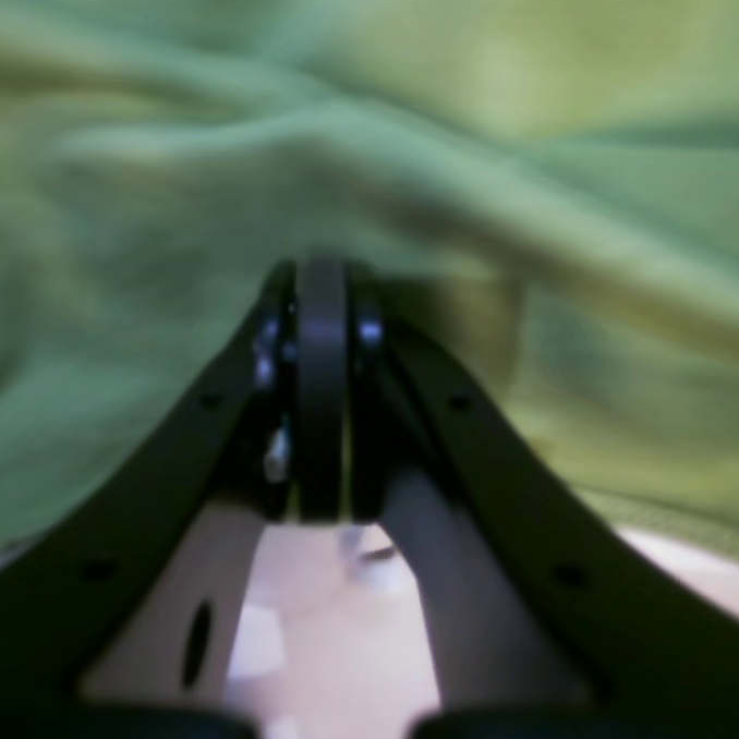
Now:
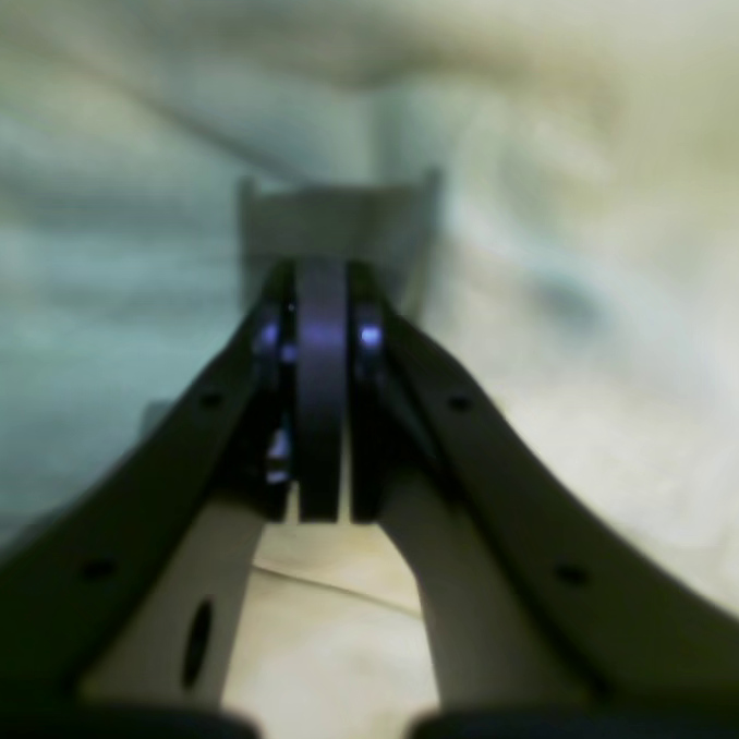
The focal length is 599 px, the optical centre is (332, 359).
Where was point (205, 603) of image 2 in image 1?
on the gripper
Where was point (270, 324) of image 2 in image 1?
on the gripper
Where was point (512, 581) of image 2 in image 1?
on the gripper
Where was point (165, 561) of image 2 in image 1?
on the gripper
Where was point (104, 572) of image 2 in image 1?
on the gripper
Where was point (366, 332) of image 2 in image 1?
on the gripper
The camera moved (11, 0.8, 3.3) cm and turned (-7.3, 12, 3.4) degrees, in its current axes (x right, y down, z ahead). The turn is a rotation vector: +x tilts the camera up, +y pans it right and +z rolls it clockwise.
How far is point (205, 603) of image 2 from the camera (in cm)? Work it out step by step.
Match in image 1: it moves with the camera, so can't triangulate
Estimated depth ≈ 7.1 cm
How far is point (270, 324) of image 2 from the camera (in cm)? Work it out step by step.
Match in image 1: it moves with the camera, so can't triangulate
Estimated depth ≈ 9.5 cm
